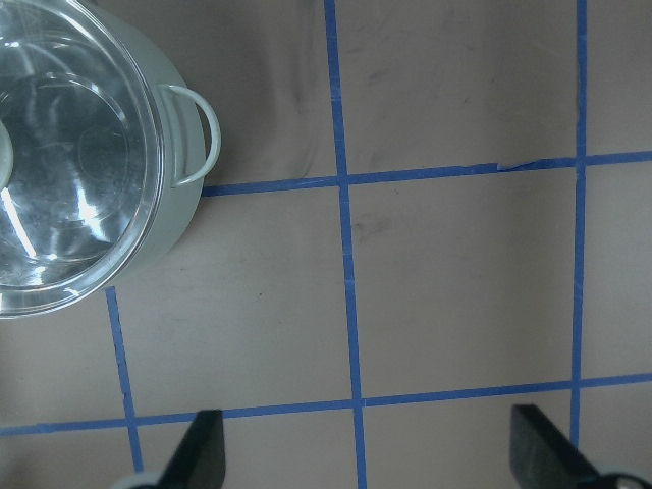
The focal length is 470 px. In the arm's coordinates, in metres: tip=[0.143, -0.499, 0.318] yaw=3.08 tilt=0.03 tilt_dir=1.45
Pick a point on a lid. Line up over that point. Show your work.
Lid: pixel (79, 153)
Spot straight below the gripper: (341, 264)
Error right in the image ≈ -0.228 m
Error up in the image ≈ 0.111 m
Image right, in the arm's axes = (cos(yaw), sin(yaw)) = (cos(3.08), sin(3.08)) = (-0.998, 0.062)
Image up, in the arm's axes = (-sin(yaw), cos(yaw)) = (-0.062, -0.998)
Move = error right · image right + error up · image up = -0.228 · (-0.998, 0.062) + 0.111 · (-0.062, -0.998) = (0.221, -0.125) m
Goal = tip + move = (0.143, -0.499) + (0.221, -0.125) = (0.364, -0.624) m
Length of the move = √(0.221² + (-0.125)²) = 0.254 m
Lined up already (within 0.02 m)? 0.254 ≥ 0.02, so no
